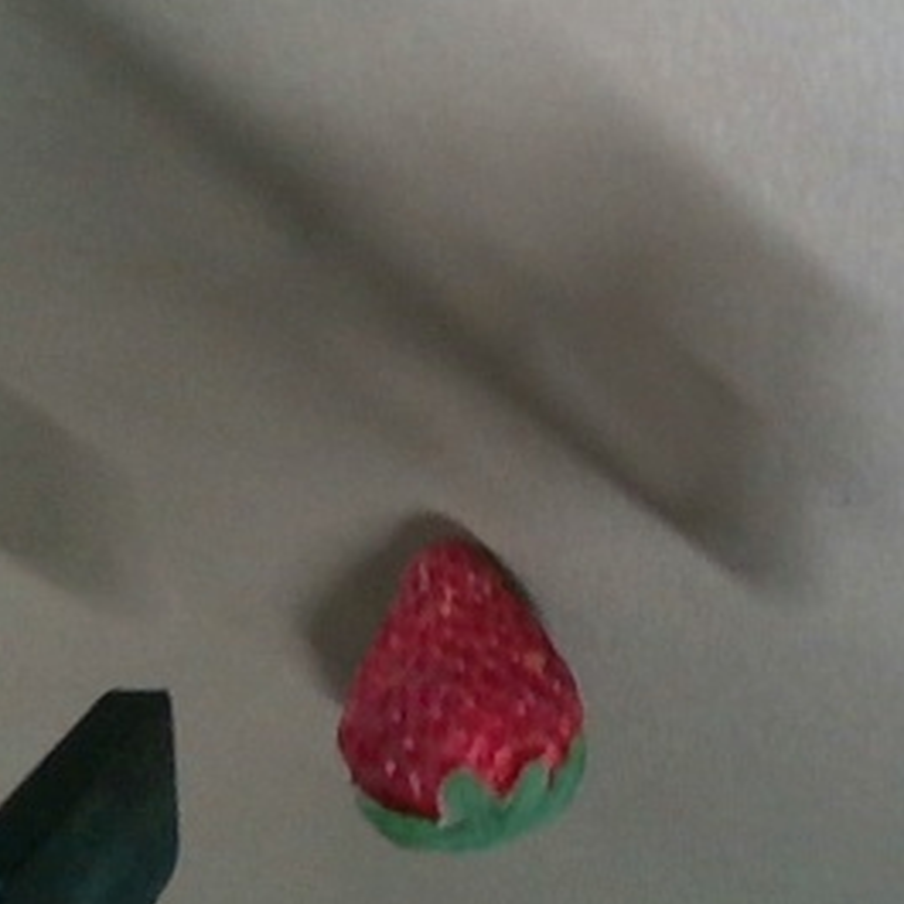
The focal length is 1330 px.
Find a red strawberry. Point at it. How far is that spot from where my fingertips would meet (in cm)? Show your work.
Where the fingertips would meet: pixel (565, 777), depth ≈ 16.4 cm
Red strawberry: pixel (458, 738), depth ≈ 15.8 cm
Forward = object depth - fingertip depth = 15.8 - 16.4 = -0.6 cm
Right of the fingertips ≈ -1.2 cm
Down from the fingertips ≈ -0.7 cm
Distance = √(forward² + right² + down²) = √((-0.6)² + (-1.2)² + (-0.7)²) = 1.5 cm
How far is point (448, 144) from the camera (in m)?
0.156
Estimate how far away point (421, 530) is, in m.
0.173
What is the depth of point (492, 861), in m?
0.192
